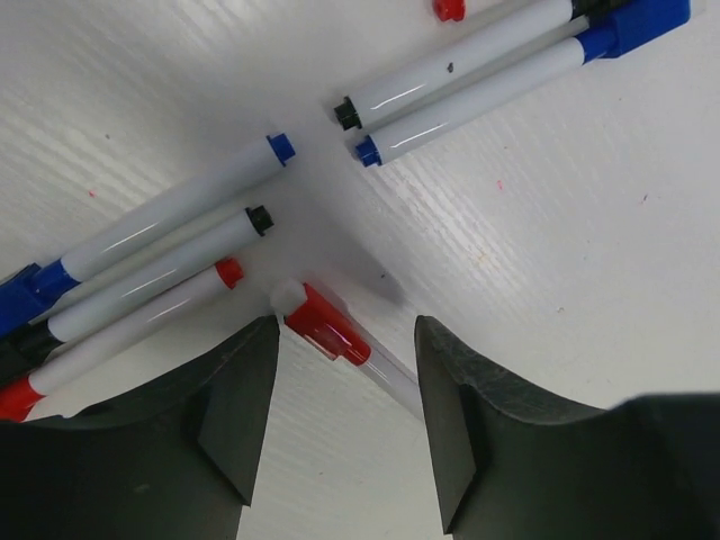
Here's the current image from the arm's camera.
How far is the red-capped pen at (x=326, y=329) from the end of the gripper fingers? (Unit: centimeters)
0.7 cm.
